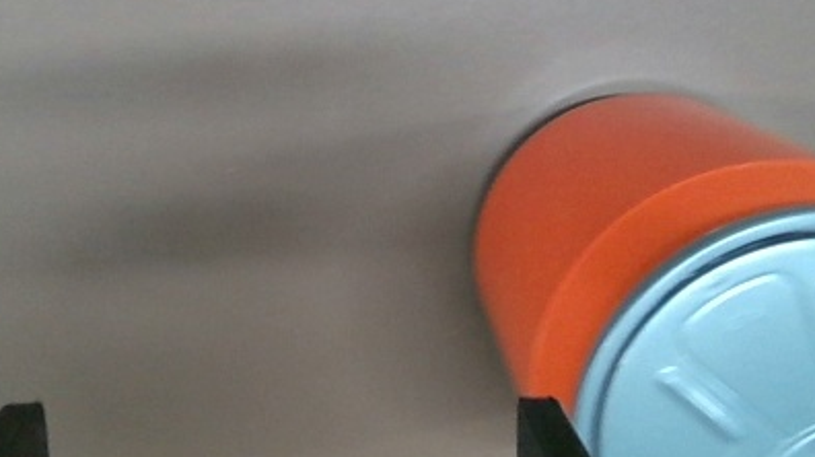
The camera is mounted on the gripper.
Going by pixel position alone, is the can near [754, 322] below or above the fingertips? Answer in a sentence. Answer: In the photo, the can near [754, 322] is above the fingertips.
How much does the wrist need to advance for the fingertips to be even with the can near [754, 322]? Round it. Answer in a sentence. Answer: The fingertips would draw level with the can near [754, 322] after a forward move of 4 inches.
